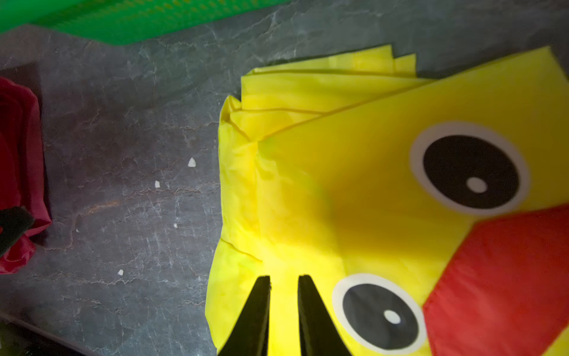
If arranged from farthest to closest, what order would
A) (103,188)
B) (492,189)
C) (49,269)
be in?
(49,269)
(103,188)
(492,189)

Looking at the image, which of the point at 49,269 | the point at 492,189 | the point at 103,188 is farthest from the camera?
the point at 49,269

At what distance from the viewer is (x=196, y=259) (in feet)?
0.660

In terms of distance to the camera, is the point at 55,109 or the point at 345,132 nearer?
the point at 345,132

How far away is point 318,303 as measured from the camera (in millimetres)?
75

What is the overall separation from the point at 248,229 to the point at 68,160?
0.864 ft

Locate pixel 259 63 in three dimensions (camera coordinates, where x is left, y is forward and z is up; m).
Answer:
(0.018, 0.166, 0.087)

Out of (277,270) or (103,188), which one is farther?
(103,188)

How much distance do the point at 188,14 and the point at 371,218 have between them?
197 millimetres

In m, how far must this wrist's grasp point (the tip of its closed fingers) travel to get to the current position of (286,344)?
0.093

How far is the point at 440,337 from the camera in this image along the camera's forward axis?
0.418ft

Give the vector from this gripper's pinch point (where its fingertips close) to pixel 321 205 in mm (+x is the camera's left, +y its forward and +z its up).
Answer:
(-28, 45, 31)

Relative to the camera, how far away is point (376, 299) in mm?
137

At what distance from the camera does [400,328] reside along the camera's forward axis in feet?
0.444

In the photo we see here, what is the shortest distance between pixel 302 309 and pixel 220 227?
132 millimetres

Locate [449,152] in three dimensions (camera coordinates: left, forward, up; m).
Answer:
(-0.102, 0.120, 0.013)

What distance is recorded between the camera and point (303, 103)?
0.143m

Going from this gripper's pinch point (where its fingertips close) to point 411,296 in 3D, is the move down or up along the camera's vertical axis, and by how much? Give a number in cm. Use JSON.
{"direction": "down", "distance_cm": 2.4}

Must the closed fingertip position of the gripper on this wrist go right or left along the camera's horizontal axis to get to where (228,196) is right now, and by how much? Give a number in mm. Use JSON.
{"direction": "left", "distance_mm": 43}

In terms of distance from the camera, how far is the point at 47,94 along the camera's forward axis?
0.824ft

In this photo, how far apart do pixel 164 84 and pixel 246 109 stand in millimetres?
106

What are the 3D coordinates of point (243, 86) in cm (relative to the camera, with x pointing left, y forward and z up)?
(2.9, 15.2, 6.3)

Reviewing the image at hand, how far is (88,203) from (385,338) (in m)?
0.335

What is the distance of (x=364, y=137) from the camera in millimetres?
132

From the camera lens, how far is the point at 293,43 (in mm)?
156

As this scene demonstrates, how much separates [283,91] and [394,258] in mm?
131
